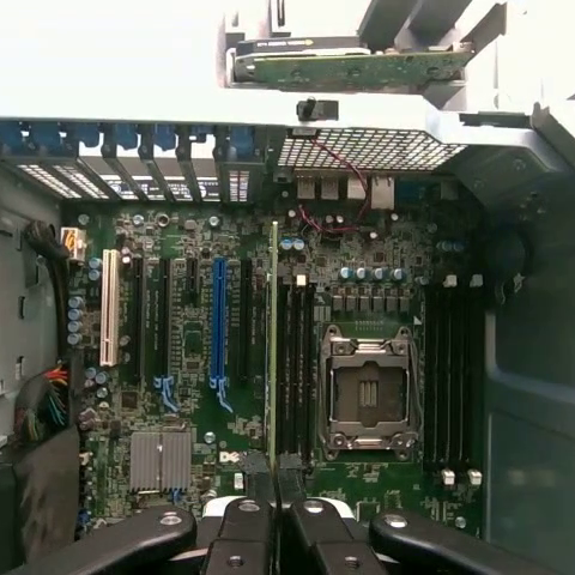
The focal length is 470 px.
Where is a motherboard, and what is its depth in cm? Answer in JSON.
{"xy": [333, 359], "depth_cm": 35.6}
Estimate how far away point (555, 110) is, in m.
0.225
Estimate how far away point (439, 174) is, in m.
0.339
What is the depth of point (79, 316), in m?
0.355
